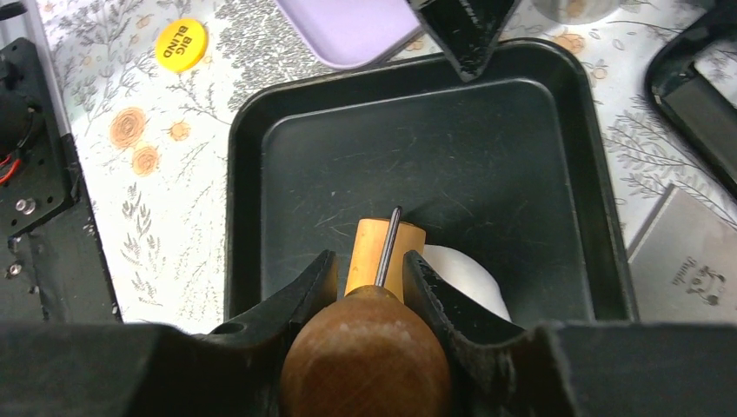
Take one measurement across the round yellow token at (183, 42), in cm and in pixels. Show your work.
Actual span ≈ 5.0 cm
Opposite edges: (161, 65), (201, 25)
Apparent span = sqrt((201 - 161)^2 + (65 - 25)^2) = 57 px
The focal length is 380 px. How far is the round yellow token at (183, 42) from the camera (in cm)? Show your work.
Distance = focal length * actual span / apparent span = 380 * 5.0 / 57 = 33.3 cm
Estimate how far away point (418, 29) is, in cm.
27.4
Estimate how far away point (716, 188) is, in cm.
21.6
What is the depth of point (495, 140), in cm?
25.2
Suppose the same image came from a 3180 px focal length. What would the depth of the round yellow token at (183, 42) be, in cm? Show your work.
Distance = focal length * actual span / apparent span = 3180 * 5.0 / 57 = 278.9 cm
